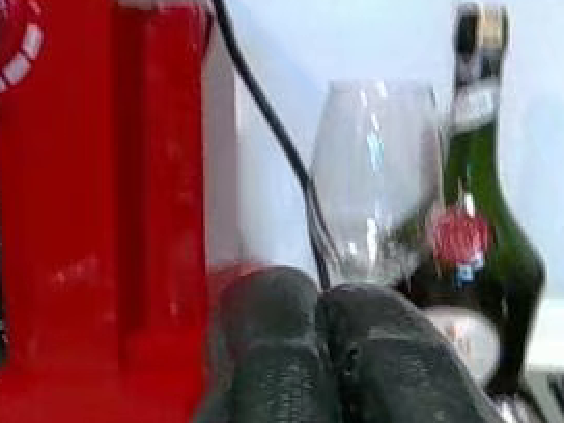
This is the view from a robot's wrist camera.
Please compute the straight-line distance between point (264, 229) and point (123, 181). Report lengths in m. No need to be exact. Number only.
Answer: 0.19
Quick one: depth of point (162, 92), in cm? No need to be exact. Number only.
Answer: 44
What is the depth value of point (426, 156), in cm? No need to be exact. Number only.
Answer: 49
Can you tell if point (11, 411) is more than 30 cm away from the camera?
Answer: yes
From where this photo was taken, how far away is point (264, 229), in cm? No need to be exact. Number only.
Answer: 59
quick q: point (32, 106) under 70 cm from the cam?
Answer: yes
